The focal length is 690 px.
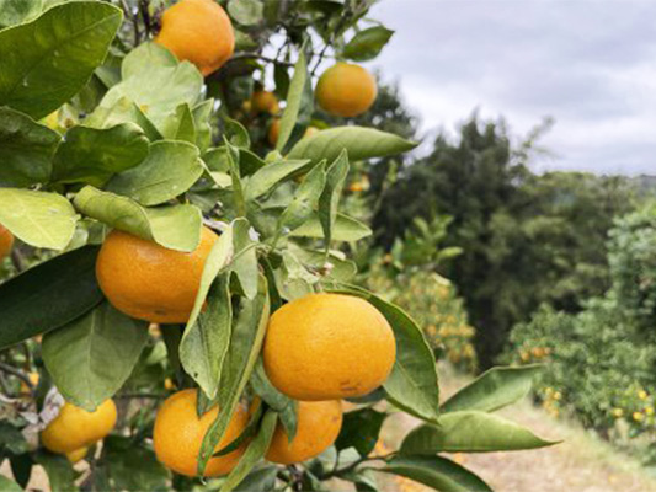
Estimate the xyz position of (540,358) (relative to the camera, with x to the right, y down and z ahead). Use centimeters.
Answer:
(239, 126, 779)

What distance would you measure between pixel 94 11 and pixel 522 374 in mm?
617

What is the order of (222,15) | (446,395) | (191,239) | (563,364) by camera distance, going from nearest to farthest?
(191,239) → (222,15) → (446,395) → (563,364)

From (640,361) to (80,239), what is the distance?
5.00 meters

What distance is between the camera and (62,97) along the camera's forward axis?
444mm

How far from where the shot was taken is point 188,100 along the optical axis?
557mm

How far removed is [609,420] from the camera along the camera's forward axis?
17.3ft

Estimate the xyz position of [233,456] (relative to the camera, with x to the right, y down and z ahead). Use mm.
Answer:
(-76, 169, 550)

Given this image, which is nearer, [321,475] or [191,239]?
[191,239]

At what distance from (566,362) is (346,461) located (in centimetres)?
666

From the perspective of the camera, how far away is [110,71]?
2.40ft

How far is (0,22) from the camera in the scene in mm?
439

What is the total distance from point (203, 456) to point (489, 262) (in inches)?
434

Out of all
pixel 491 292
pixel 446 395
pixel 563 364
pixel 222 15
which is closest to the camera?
pixel 222 15

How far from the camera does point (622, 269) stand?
5148mm

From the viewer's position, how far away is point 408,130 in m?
11.8

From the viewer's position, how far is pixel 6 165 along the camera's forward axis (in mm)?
445

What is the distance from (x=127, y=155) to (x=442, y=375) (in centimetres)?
640

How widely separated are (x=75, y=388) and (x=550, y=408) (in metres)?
6.04

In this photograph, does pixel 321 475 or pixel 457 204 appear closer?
pixel 321 475

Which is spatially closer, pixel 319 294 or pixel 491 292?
pixel 319 294

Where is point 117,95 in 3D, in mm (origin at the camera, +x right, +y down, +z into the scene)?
(-171, -123, 557)

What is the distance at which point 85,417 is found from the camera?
30.3 inches
